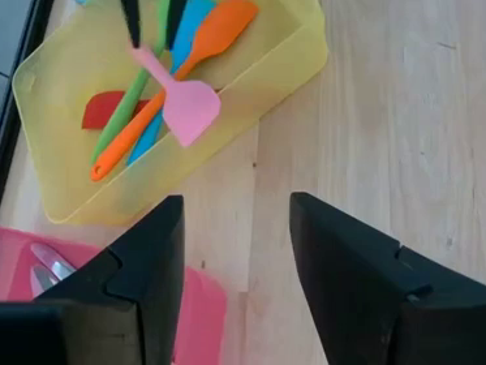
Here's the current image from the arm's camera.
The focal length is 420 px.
Operator: Is the pink spatula near [180, 98] less than 7.7 centimetres away from the gripper tips or not? Format: JSON
Robot: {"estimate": false}
